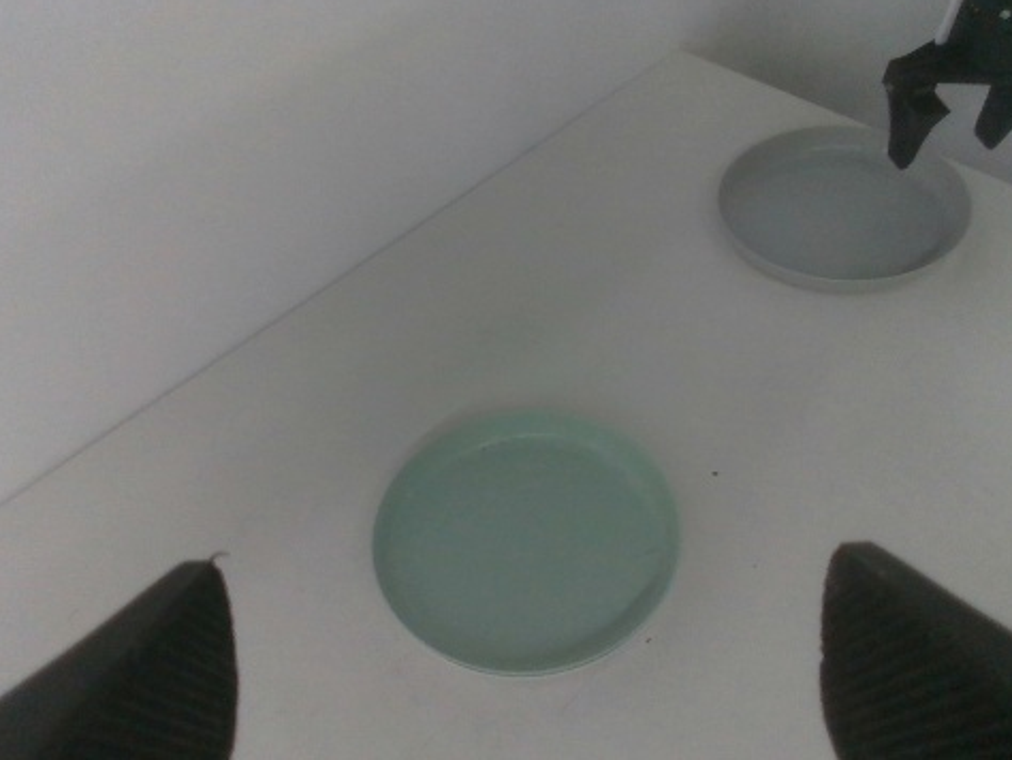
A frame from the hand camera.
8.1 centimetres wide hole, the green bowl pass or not No.
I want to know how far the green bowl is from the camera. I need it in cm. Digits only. 60.1
